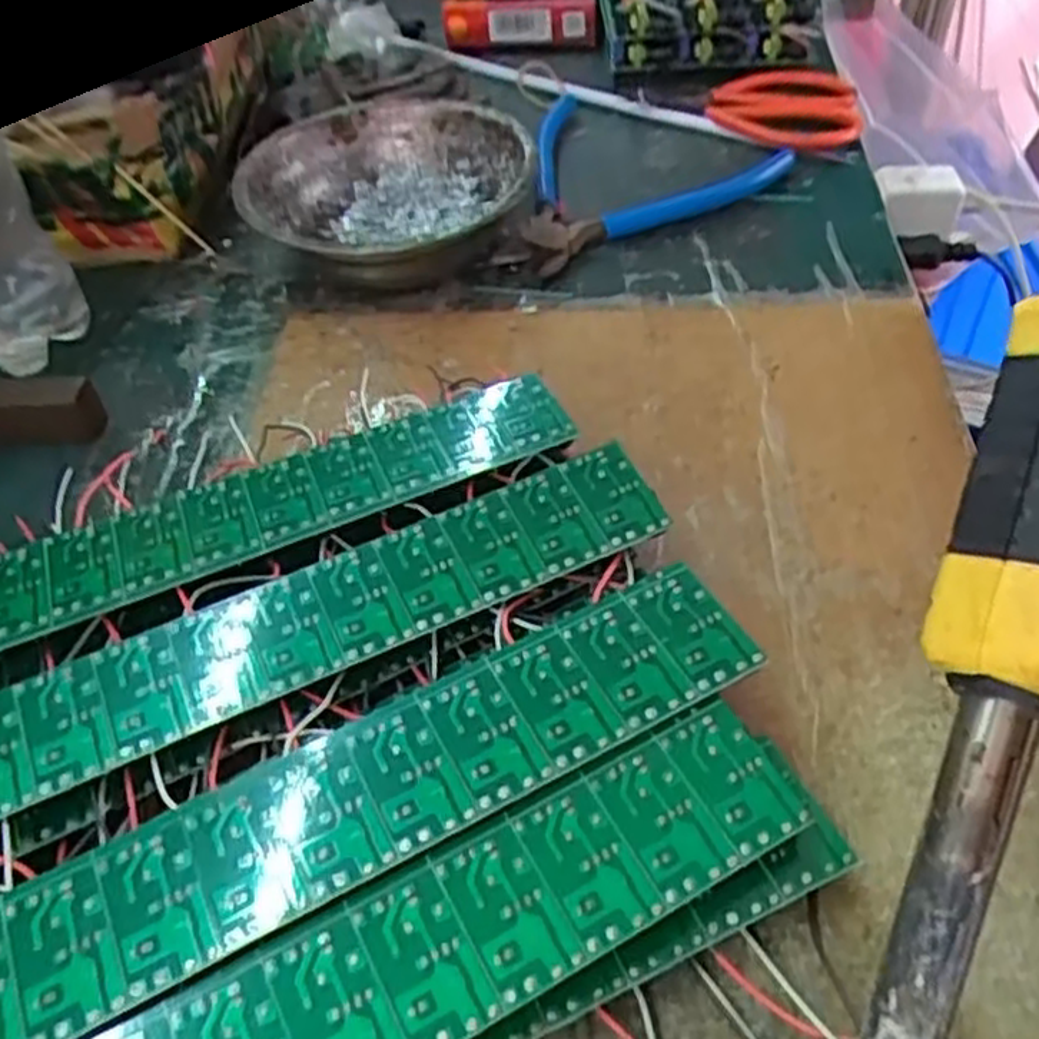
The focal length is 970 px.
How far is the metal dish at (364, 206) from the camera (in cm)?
42.6
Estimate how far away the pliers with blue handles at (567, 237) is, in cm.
45.8
